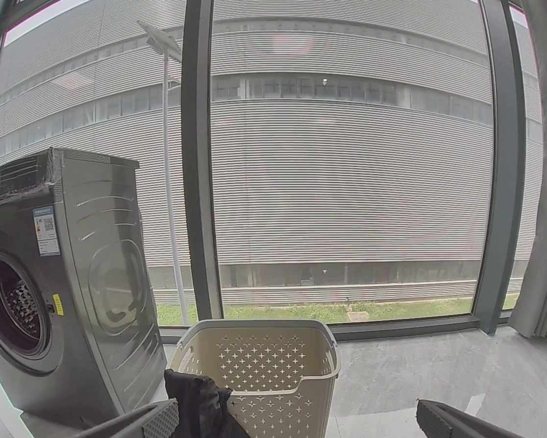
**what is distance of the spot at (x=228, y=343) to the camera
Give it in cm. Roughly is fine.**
68 centimeters

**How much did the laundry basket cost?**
The photo can't tell us what the basket cost.

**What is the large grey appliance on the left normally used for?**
It is normally used for washing clothes.

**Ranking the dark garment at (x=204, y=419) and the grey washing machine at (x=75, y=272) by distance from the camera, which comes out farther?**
the grey washing machine

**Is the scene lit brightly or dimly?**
Brightly, with daylight from the windows.

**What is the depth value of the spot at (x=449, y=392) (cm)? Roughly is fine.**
67 centimeters

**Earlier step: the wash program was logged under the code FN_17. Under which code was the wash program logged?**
The wash program was logged under the code FN_17.

